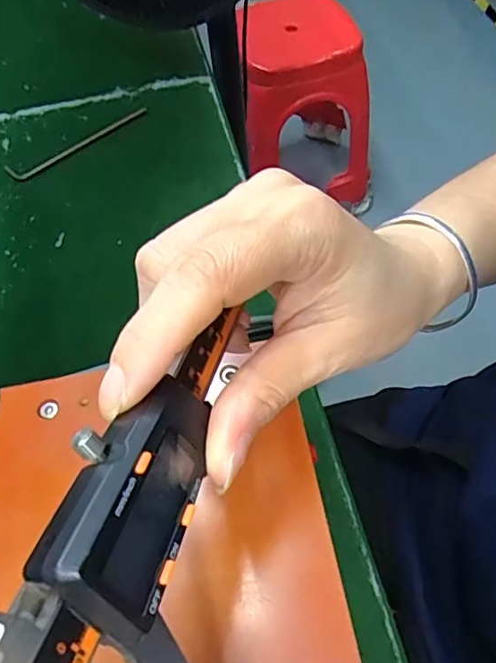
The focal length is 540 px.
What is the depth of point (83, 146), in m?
0.519
